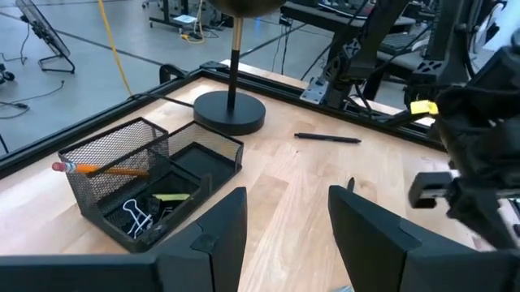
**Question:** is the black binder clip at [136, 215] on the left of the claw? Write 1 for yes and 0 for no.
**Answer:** 1

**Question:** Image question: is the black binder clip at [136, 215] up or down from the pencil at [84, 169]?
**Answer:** down

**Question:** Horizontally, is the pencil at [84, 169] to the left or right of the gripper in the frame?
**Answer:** left

